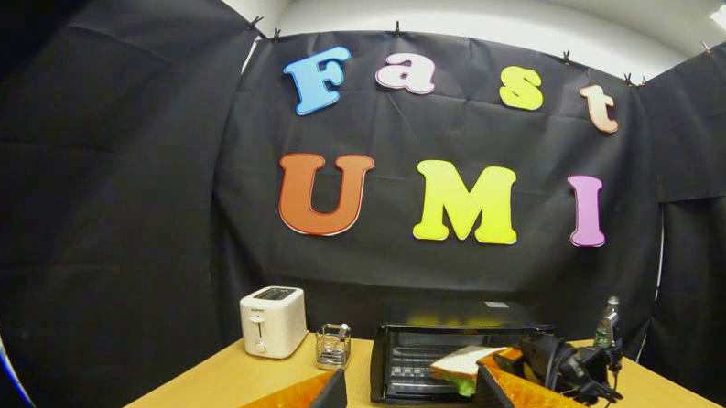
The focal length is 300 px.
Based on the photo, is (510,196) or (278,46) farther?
(278,46)

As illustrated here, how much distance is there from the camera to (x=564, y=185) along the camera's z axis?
794 millimetres

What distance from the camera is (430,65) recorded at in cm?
95.6

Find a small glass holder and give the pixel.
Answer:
(333, 346)

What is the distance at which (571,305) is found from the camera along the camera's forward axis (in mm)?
703

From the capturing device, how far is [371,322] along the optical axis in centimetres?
77.2

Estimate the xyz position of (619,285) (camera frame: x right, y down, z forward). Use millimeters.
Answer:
(882, 291, 686)

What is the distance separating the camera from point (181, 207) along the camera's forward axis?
77.0cm

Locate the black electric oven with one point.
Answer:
[420,348]

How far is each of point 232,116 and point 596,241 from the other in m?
1.33

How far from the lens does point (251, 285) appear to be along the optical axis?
0.87 m

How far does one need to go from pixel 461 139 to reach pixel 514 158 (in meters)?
0.19

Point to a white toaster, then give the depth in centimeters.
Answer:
(274, 321), 55.6 centimeters

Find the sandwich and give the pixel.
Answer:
[460, 361]

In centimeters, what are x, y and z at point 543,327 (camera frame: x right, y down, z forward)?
(28.3, 21.8, 35.9)

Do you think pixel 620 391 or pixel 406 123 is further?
pixel 406 123

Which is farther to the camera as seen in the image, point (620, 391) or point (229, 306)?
point (229, 306)

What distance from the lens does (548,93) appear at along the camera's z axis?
2.925 feet

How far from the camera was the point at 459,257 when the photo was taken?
0.78 metres

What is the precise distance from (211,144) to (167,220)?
1.017 ft

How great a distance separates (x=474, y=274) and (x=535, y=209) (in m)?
0.31
